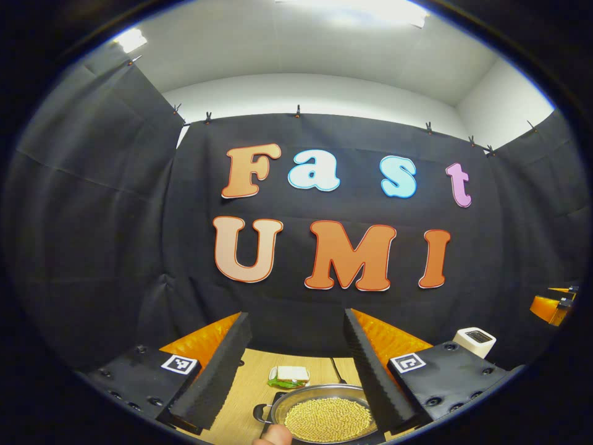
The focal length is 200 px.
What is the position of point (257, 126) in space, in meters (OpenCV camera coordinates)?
(-0.201, -0.569, 0.903)

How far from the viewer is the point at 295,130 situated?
87.1cm

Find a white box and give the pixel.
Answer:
(474, 341)

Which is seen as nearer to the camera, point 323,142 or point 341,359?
point 341,359

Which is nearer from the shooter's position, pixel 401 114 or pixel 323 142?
pixel 323 142

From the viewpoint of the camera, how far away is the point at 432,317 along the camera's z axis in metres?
0.618

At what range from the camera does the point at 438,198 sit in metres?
0.724

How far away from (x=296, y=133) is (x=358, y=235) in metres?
0.613

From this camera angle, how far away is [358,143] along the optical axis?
826mm

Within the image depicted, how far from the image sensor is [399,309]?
0.656m

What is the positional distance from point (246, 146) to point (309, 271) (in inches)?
28.02

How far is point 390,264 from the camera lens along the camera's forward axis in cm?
69.6

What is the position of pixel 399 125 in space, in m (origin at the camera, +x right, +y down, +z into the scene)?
(0.553, -0.586, 0.824)

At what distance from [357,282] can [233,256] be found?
0.511 meters

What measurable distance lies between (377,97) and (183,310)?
1876 mm

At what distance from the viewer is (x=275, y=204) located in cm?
79.6

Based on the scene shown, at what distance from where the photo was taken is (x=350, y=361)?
2.030ft

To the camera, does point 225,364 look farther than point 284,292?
No
